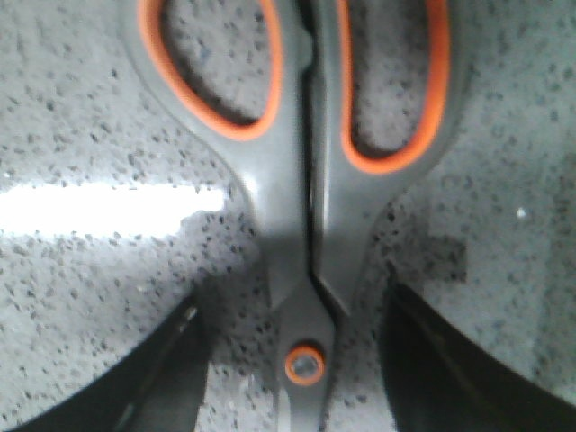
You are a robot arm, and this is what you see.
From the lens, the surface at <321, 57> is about 0.100 metres away.
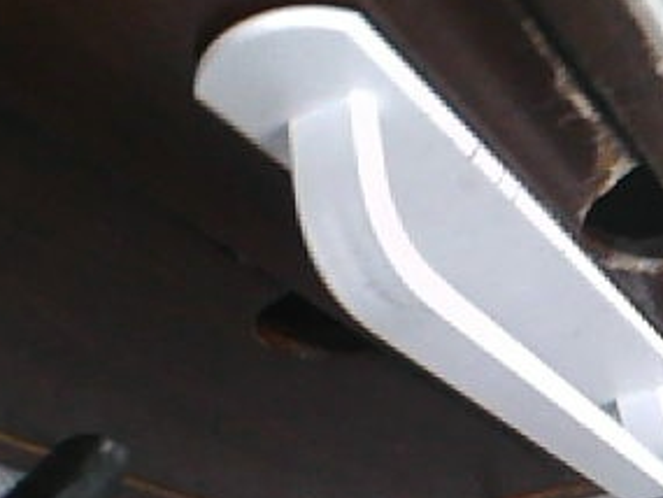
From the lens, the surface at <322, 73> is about 0.169 metres away.
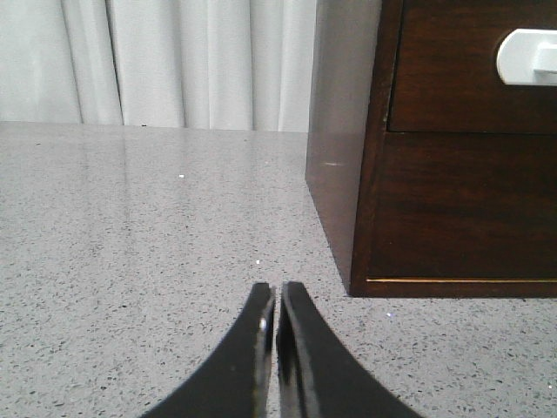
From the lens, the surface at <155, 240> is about 0.362 metres away.
